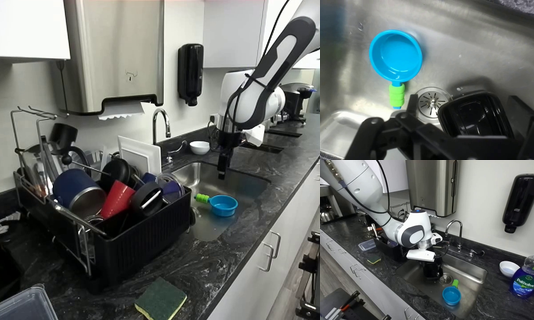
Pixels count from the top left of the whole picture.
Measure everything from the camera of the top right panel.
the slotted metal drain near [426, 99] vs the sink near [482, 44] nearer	the sink
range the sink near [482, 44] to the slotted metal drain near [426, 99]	20 cm
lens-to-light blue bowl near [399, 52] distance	39 cm
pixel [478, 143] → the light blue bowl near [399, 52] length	33 cm
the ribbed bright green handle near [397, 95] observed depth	40 cm
